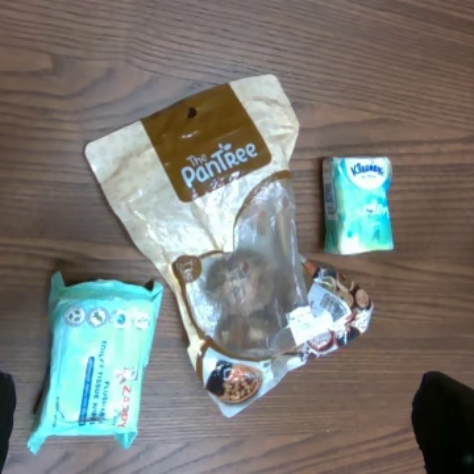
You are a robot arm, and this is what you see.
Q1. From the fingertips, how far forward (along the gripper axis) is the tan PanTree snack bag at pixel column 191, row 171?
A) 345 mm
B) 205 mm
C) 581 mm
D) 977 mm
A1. B

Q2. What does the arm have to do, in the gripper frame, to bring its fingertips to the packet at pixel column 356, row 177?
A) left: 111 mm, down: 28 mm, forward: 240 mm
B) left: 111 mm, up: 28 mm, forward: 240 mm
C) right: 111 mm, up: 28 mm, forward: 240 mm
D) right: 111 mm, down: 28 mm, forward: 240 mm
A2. D

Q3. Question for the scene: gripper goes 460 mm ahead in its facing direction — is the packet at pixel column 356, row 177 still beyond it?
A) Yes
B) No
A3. B

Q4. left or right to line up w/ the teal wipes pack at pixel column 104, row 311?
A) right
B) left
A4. B

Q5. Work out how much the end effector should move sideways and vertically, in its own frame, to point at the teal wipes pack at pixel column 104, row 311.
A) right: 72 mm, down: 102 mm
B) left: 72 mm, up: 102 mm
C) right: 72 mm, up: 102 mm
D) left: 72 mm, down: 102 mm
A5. D

